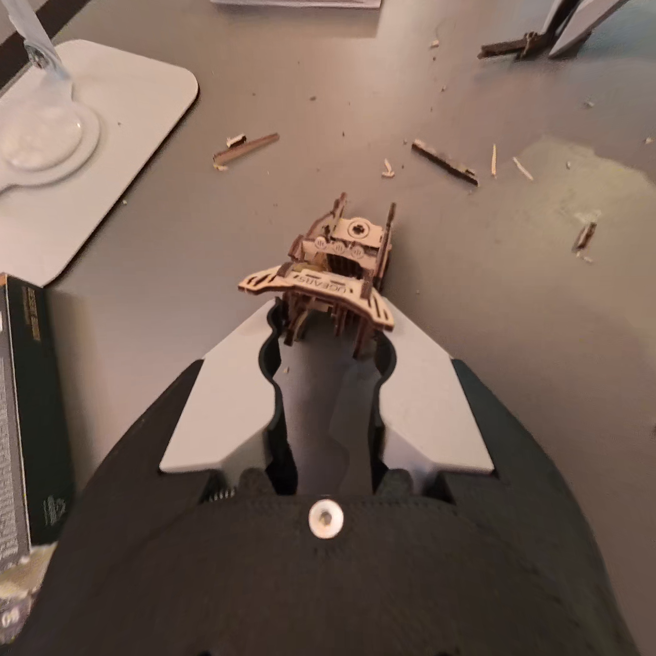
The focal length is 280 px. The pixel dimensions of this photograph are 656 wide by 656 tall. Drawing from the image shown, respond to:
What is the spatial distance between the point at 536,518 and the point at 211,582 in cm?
5.9

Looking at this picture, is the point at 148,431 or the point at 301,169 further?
the point at 301,169

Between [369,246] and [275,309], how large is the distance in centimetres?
6.4

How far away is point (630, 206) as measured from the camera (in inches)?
6.96

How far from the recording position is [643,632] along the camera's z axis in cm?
12.1

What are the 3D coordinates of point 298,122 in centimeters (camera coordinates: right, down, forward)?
(-2.4, -16.2, 21.7)

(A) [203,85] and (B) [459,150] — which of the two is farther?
(A) [203,85]

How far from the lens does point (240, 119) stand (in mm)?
222

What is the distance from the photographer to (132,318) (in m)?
0.18

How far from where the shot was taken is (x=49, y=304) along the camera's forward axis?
0.19 metres

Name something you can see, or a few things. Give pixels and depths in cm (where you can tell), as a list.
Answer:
- partly built wooden model (340, 270)
- white mat (124, 117): 22.6 cm
- black box (25, 408): 14.6 cm
- stick (504, 48): 20.9 cm

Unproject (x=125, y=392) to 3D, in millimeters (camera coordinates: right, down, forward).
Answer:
(-123, 39, 167)

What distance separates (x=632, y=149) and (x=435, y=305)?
7.08 inches

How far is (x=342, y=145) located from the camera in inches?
8.18

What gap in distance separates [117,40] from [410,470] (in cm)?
42.3

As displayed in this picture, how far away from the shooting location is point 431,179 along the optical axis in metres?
0.19

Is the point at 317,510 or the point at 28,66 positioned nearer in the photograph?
the point at 317,510

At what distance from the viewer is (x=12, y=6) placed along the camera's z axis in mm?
197
